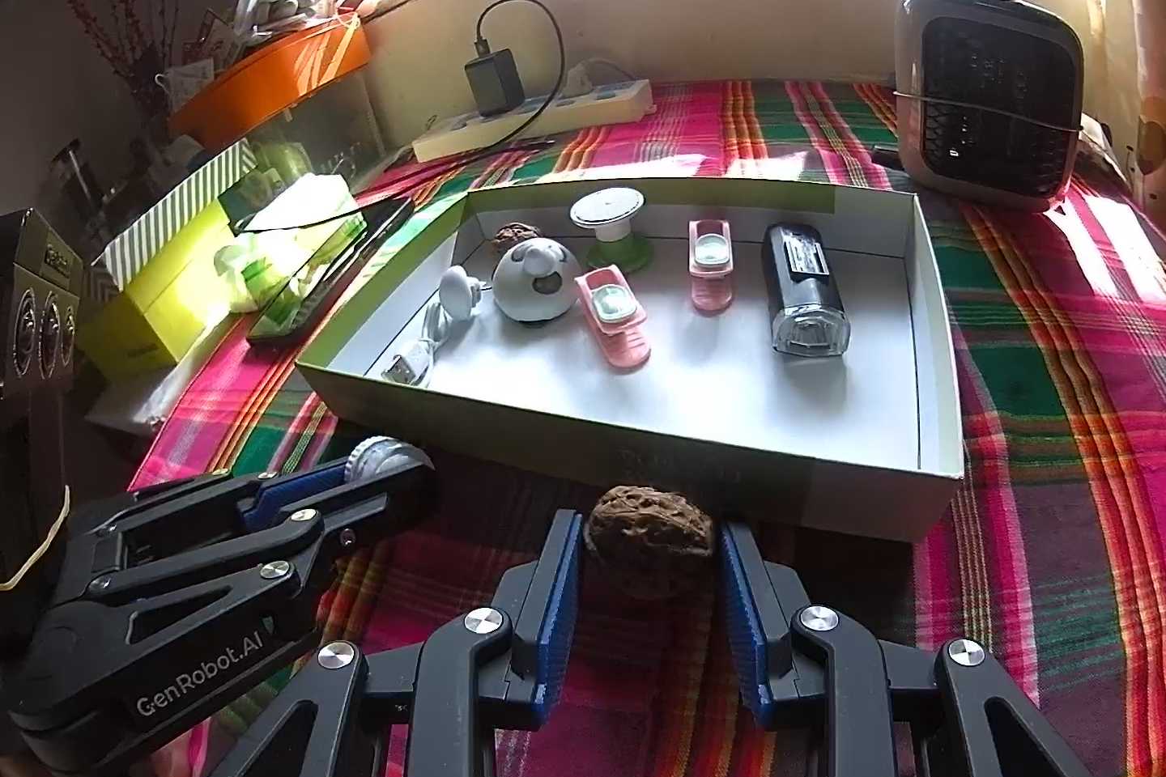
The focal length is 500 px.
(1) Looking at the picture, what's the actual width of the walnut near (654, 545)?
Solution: 2.9 centimetres wide.
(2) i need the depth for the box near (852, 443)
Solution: It's 15.0 centimetres away.
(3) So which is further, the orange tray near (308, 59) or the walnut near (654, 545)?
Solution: Probably the orange tray.
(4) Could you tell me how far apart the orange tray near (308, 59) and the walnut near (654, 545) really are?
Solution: They're about 58.8 centimetres apart.
